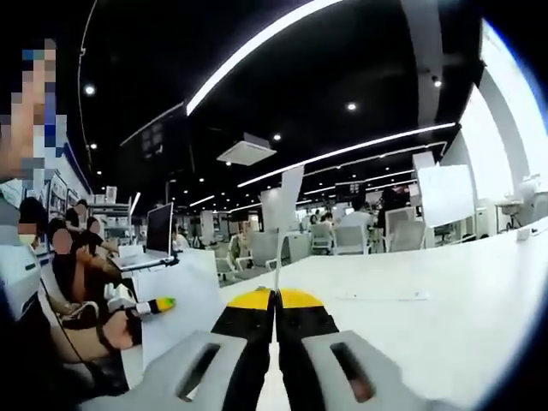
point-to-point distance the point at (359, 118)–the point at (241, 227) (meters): 4.2
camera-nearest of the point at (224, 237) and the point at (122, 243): point at (122, 243)
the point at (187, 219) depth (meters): 5.0
